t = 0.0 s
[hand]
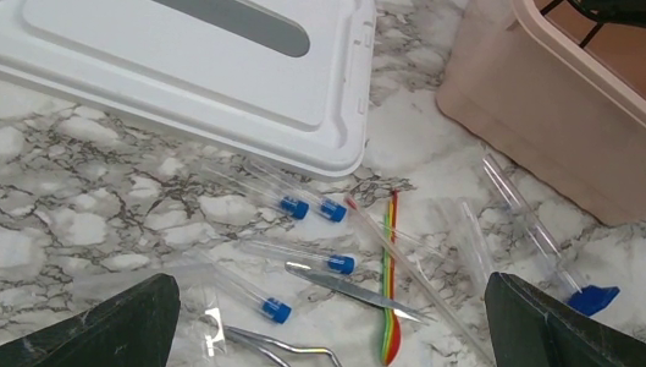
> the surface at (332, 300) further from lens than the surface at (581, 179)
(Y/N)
N
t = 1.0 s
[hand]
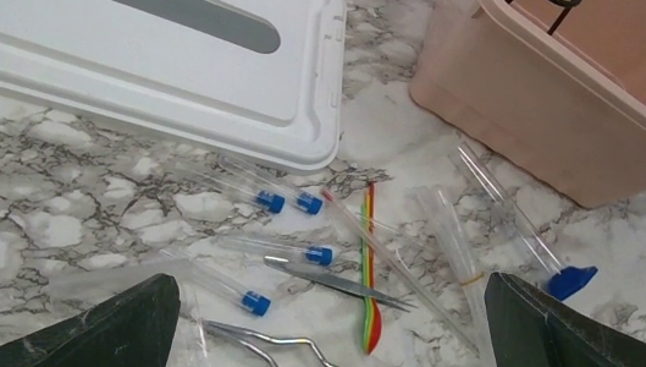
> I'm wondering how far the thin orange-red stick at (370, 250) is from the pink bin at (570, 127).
Estimated: 19.8 centimetres.
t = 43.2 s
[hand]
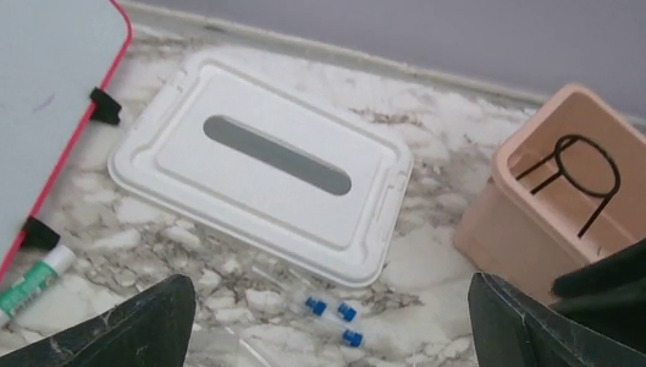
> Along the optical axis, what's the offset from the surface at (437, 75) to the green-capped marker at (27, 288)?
Depth difference is -32.5 centimetres.
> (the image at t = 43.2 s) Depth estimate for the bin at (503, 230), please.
About 51.5 centimetres.
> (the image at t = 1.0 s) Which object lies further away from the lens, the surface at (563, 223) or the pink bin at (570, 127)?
The more distant is the surface at (563, 223).
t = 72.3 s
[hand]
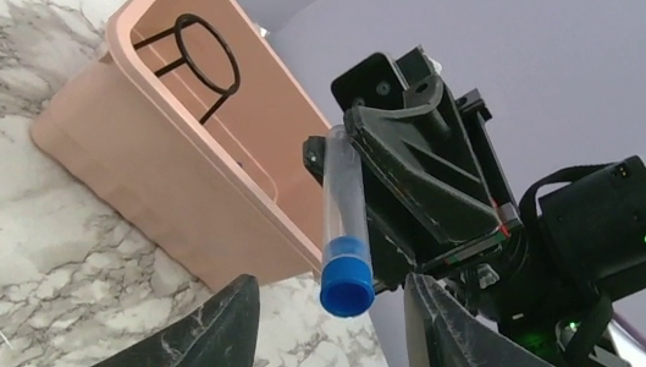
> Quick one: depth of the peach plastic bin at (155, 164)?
44.1 centimetres.
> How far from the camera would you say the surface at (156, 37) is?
About 54.1 centimetres.
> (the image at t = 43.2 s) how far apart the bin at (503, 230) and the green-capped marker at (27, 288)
About 42.7 centimetres apart.
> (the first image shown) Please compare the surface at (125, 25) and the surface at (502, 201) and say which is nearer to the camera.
The surface at (125, 25) is the nearer one.
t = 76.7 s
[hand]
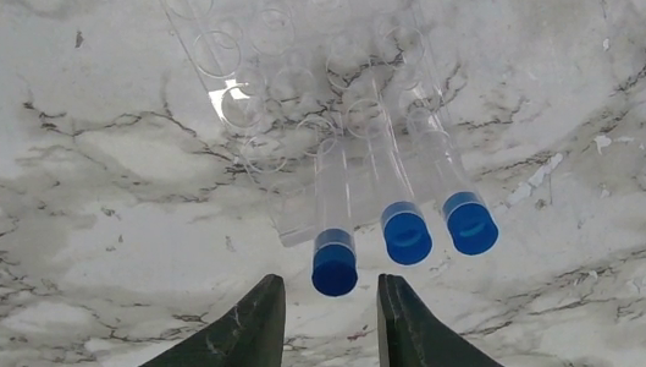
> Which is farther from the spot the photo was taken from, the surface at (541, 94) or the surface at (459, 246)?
The surface at (541, 94) is the more distant one.
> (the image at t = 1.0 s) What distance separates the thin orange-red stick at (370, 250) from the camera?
Approximately 41.8 centimetres.
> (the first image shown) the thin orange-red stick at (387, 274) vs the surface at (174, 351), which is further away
The thin orange-red stick at (387, 274) is the farther one.
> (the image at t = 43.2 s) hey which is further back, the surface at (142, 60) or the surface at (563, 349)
It's the surface at (142, 60).
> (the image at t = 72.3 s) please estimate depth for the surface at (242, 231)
About 48.2 centimetres from the camera.
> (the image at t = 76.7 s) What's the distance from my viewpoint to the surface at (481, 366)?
Approximately 8.0 centimetres.
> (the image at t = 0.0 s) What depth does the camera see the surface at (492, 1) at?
It's about 44.9 centimetres away.
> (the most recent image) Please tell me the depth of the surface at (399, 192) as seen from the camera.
Estimated at 23.4 centimetres.
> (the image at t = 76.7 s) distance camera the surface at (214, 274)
It's about 25.9 centimetres away.
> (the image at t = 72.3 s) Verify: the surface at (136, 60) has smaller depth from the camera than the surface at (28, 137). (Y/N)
Y
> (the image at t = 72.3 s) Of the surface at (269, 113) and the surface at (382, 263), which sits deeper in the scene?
The more distant is the surface at (269, 113).
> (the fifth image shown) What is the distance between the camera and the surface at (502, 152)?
22.8 centimetres.
